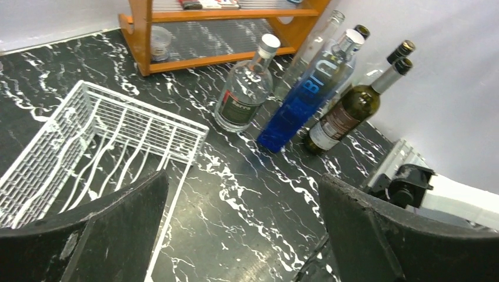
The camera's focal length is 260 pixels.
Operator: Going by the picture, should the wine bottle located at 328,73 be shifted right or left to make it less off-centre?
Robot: Left.
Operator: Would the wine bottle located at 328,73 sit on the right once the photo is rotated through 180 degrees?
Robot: No.
